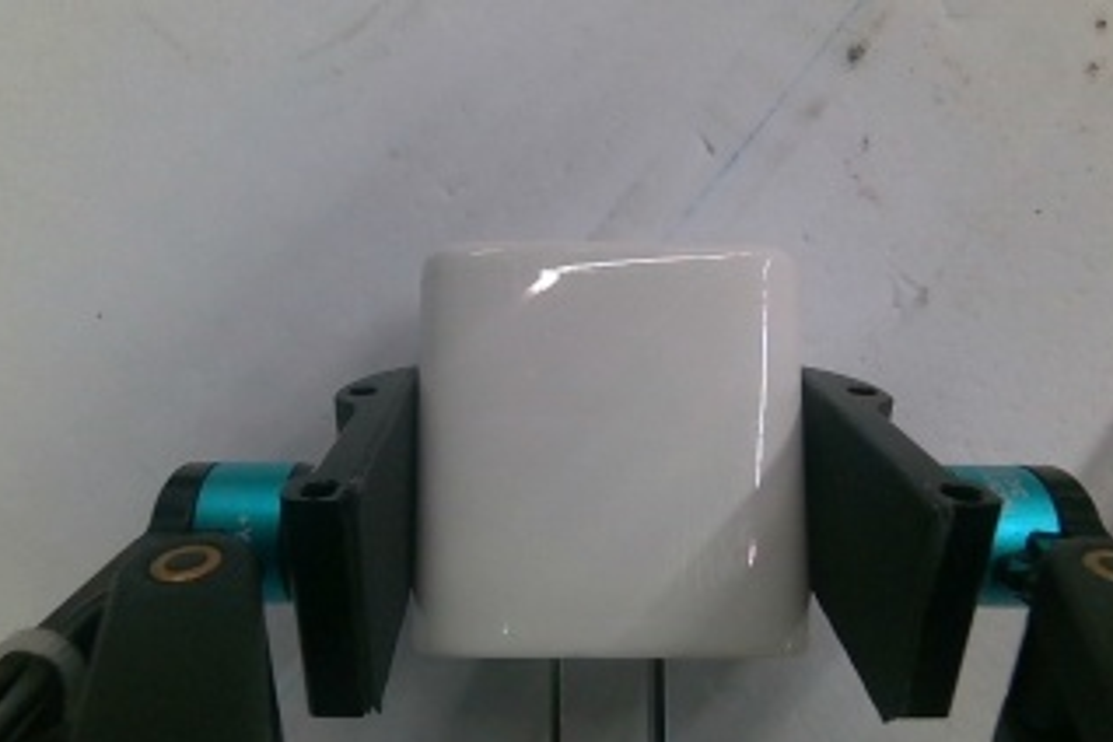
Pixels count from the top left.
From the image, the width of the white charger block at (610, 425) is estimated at 4.1 cm.
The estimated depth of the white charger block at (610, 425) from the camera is 8.2 cm.
